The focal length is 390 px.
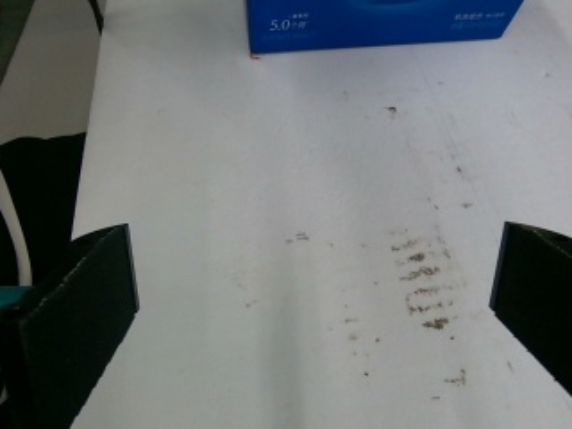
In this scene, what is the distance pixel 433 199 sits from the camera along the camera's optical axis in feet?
0.962

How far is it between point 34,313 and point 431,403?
22.9 cm

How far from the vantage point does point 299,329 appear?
0.803ft

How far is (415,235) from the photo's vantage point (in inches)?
10.97

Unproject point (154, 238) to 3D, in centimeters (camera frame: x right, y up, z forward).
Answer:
(-9.3, -1.7, 27.1)

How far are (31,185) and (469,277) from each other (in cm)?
41.7

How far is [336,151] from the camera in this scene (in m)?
0.312

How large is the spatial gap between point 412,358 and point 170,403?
14.6 cm

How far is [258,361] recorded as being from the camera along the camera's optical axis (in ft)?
0.770

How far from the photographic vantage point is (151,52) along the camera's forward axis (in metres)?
0.362

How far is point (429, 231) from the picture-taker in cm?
28.0

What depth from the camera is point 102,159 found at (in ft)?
0.991

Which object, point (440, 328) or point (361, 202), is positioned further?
point (361, 202)

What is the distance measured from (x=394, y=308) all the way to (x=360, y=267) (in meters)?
0.034

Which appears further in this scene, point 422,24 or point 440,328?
point 422,24

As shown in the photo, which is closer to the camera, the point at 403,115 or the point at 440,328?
the point at 440,328

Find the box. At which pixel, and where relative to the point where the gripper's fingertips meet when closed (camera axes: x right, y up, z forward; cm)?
[379,22], offset (7.9, 17.9, 23.7)

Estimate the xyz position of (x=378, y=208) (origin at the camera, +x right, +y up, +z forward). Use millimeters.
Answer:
(67, 5, 288)
